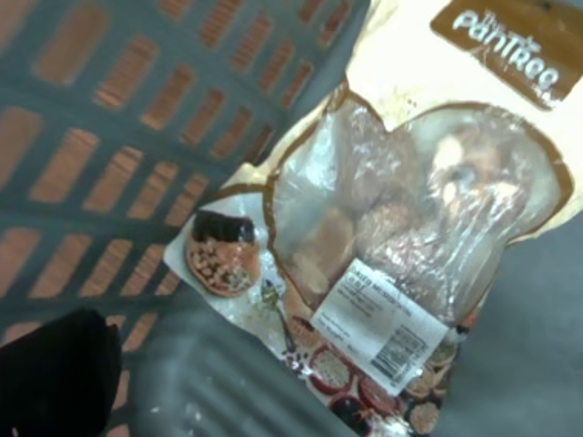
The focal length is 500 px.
Relative to my fingers, the food packet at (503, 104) is on my right.
Measured along the approach axis, the fingertips are short of the food packet by 14cm.
